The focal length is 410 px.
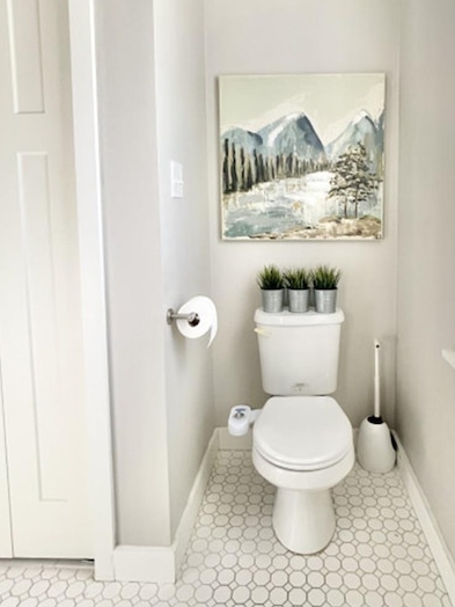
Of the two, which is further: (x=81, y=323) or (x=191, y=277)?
(x=191, y=277)

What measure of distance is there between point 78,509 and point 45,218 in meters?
0.96

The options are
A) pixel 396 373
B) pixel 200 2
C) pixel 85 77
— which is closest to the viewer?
pixel 85 77

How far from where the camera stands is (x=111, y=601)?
1.48 metres

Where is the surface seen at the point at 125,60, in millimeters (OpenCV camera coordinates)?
(-298, -720, 1157)

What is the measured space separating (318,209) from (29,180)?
1148 millimetres

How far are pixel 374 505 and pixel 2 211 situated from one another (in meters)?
1.73

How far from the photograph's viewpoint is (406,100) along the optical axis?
155cm

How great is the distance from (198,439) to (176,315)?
69cm

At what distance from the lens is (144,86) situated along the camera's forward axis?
3.83 feet

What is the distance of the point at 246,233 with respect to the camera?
190 cm

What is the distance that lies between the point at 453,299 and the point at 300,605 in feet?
3.41

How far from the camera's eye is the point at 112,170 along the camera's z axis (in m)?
1.24

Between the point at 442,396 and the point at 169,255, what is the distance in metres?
1.02

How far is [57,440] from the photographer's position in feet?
4.94

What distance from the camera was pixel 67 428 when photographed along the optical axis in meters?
1.49

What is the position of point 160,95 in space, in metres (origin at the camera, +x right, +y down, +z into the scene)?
(-0.20, -0.64, 1.21)

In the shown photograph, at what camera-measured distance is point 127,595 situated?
1485 millimetres

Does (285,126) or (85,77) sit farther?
(285,126)

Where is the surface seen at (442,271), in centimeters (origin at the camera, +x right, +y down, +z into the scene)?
(72, -11, 128)

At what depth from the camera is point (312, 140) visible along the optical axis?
1.74 metres

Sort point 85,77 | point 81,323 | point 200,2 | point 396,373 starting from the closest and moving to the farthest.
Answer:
point 85,77 < point 81,323 < point 200,2 < point 396,373
